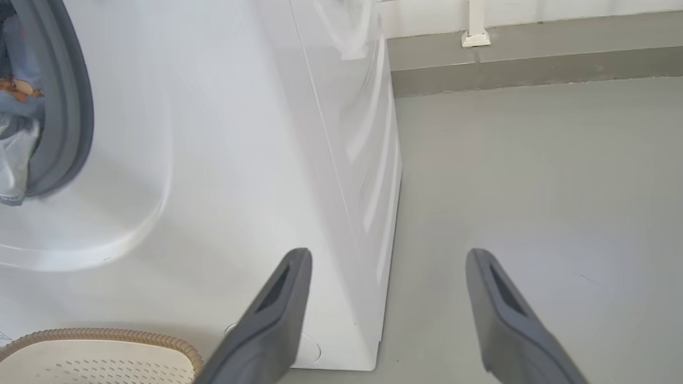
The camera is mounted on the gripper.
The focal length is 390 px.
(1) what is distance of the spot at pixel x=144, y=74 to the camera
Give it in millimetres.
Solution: Around 243 millimeters.
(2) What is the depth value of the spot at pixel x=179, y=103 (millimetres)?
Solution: It's roughly 233 millimeters from the lens.
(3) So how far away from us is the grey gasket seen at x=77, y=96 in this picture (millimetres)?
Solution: Its depth is about 264 millimeters.
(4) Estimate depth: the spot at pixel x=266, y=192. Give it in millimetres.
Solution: 267 millimeters.
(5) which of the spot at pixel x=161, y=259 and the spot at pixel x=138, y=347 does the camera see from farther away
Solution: The spot at pixel x=138, y=347 is more distant.
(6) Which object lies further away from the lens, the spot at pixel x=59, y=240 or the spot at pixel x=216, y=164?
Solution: The spot at pixel x=59, y=240, it's more distant.
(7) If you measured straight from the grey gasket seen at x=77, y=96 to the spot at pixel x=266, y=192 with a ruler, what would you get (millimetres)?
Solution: roughly 136 millimeters
